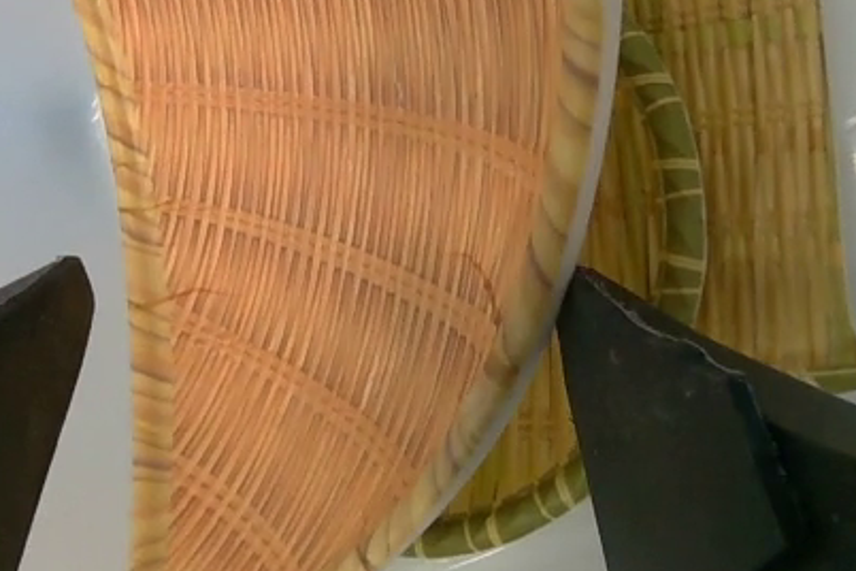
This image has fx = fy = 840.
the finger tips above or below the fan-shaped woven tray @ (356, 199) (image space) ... below
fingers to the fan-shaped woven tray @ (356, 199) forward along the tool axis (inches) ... 2
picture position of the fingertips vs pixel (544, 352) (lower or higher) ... higher
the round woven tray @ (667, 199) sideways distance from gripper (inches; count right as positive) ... 3
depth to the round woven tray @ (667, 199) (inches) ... 8
